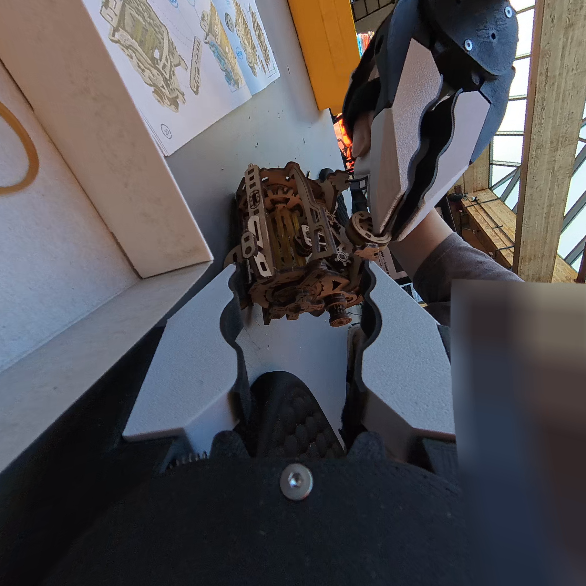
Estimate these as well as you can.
[request] How far back from the lens is point 246,115?
(a) 22.8 cm
(b) 50.2 cm
[reply] (a)
[request] Point 246,460 is how far from the camera?
(a) 2.6 cm
(b) 5.5 cm
[reply] (b)
[request] nearer the camera? point 552,51 or point 52,87
(a) point 52,87
(b) point 552,51
[reply] (a)
[request] I need the actual distance from point 300,335 to point 246,115, not the on-screen one.
(a) 19.2 cm
(b) 9.9 cm
[reply] (a)
[request] Say which is more distant from the camera: point 135,320 or point 300,335.
(a) point 300,335
(b) point 135,320
[reply] (a)
[request] Camera-to-point 217,148 range?
(a) 31.5 cm
(b) 17.6 cm
(c) 5.5 cm
(d) 9.9 cm
[reply] (b)
[request] Based on this photo, what's the distance between point 552,51 and point 52,87?
(a) 5184.8 cm
(b) 2407.9 cm
(c) 519.4 cm
(d) 1118.3 cm
[reply] (c)
[request] Checking: how far is point 135,320 from point 246,460?
(a) 2.5 cm
(b) 1.3 cm
(c) 4.7 cm
(d) 9.0 cm
[reply] (c)
